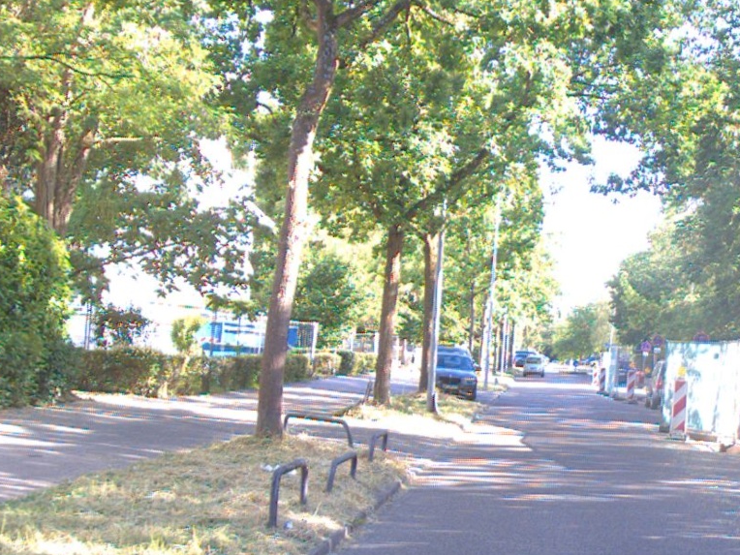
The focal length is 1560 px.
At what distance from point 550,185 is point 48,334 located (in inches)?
735

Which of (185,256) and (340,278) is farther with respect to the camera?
(340,278)

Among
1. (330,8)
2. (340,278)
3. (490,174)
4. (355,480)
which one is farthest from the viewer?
(340,278)

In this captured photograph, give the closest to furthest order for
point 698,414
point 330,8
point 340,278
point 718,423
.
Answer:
point 330,8
point 718,423
point 698,414
point 340,278

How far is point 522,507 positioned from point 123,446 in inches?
234

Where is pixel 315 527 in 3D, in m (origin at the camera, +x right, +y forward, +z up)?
(-0.42, 11.95, -1.82)

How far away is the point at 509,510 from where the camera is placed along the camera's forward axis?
15.7 m

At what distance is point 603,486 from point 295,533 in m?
7.92

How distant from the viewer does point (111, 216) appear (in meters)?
37.1

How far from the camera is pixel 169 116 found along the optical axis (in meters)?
29.9

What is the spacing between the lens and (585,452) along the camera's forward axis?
25.9m

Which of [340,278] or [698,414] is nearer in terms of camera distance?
[698,414]

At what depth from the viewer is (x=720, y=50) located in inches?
1534

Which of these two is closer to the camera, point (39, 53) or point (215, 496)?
point (215, 496)

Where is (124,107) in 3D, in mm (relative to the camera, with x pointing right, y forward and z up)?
(-3907, 25557, 2576)

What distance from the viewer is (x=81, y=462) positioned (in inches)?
667

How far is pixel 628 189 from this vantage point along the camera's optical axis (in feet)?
118

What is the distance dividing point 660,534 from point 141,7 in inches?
452

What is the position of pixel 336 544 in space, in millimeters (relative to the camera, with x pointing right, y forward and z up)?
(-256, 12160, -1987)

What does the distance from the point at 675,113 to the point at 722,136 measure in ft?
12.7

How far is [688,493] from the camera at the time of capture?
18145mm

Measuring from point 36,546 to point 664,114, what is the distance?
2377 cm

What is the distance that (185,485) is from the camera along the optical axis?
1385cm
